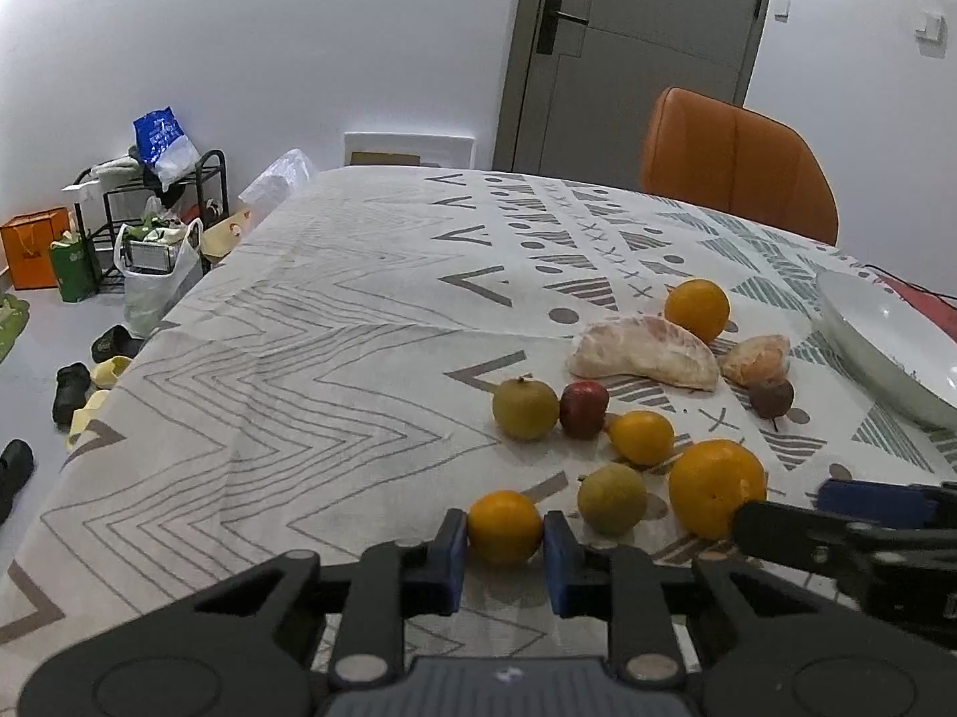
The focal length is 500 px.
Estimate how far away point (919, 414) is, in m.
0.275
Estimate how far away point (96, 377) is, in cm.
113.7
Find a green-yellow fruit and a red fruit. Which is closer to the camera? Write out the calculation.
Green-yellow fruit: pixel (611, 500), depth ≈ 17.2 cm
Red fruit: pixel (581, 409), depth ≈ 21.3 cm
Comparison: 17.2 < 21.3
Closer to the camera: green-yellow fruit
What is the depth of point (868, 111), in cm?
92.4
